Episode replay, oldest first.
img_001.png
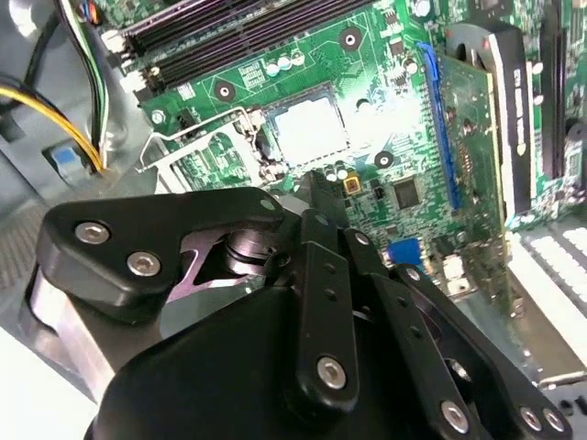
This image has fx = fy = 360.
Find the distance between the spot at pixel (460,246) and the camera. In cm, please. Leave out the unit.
26.4
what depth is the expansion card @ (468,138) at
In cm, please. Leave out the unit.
17.7
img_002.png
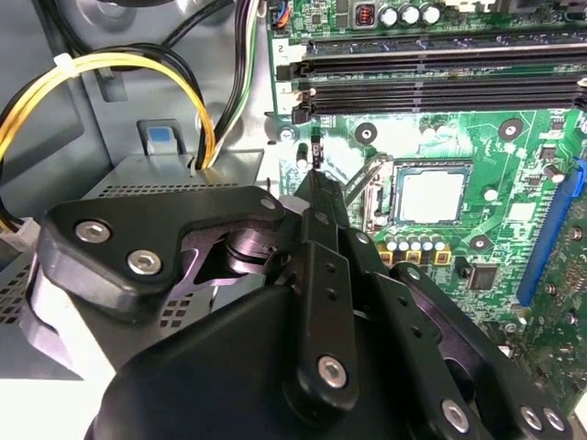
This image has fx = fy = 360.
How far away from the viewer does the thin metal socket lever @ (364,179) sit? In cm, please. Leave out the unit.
21.0
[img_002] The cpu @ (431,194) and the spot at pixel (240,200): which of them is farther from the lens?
cpu @ (431,194)
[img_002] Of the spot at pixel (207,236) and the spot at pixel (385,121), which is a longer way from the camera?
spot at pixel (385,121)
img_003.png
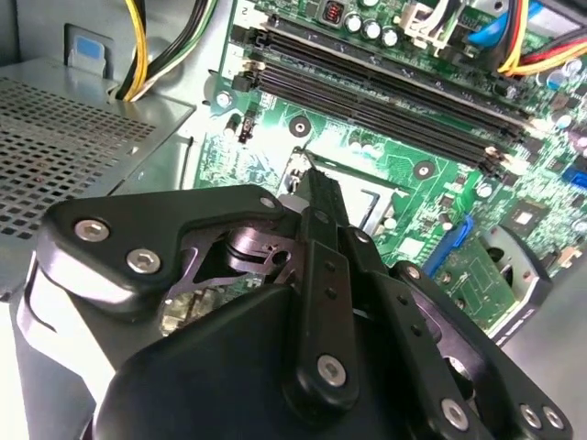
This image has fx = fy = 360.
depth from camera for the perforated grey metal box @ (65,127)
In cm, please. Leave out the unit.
14.6
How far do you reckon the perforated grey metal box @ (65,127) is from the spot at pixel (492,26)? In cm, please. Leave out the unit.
17.4
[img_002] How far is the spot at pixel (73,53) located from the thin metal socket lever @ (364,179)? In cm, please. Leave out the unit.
17.5
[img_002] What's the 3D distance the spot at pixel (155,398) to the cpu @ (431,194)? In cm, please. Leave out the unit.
19.0
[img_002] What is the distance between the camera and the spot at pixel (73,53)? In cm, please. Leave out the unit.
19.5
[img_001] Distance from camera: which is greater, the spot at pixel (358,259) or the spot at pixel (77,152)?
spot at pixel (77,152)
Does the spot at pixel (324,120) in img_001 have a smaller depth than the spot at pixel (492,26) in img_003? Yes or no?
No.
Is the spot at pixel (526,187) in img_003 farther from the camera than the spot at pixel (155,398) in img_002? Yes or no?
Yes.
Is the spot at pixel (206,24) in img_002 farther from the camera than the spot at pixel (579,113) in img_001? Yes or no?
No.
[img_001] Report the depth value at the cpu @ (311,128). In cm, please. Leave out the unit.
21.5
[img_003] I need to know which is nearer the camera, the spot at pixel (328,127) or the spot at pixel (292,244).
spot at pixel (292,244)
